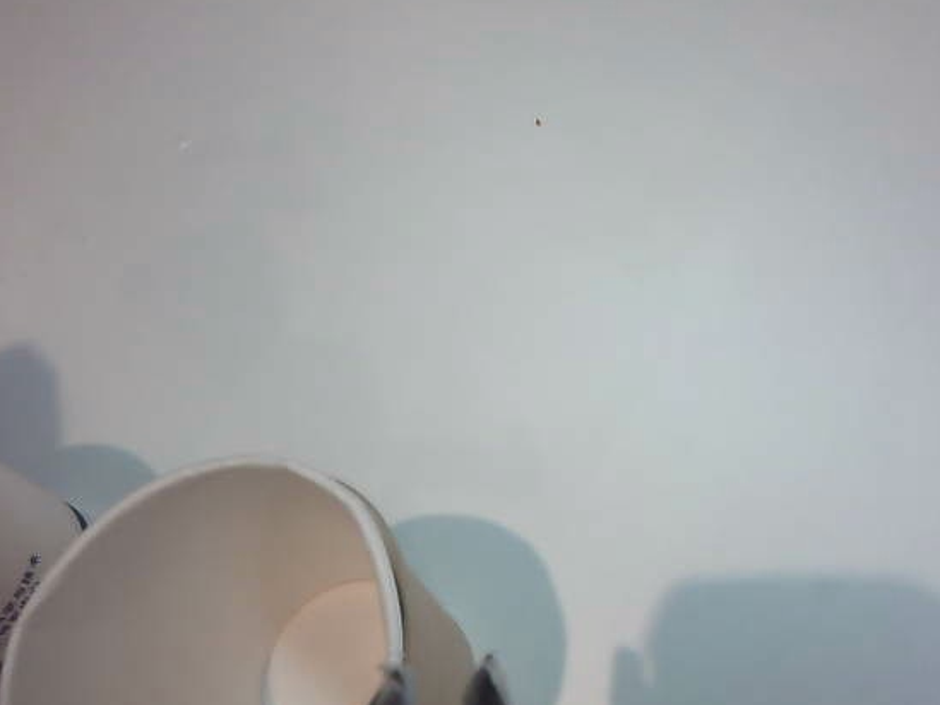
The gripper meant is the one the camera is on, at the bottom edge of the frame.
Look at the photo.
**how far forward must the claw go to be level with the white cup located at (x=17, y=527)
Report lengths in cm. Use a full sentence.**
Projected onto the approach axis, the distance from the fingertips to the white cup located at (x=17, y=527) comes to 10 centimetres.

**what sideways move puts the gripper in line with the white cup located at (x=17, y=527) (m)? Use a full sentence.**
Centering the tool tip on the white cup located at (x=17, y=527) calls for a sideways translation of 0.13 metres left.

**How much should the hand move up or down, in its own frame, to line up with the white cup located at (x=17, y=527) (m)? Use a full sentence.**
In the gripper's own frame, the vertical correction needed to align with the white cup located at (x=17, y=527) is 0.07 metres down.

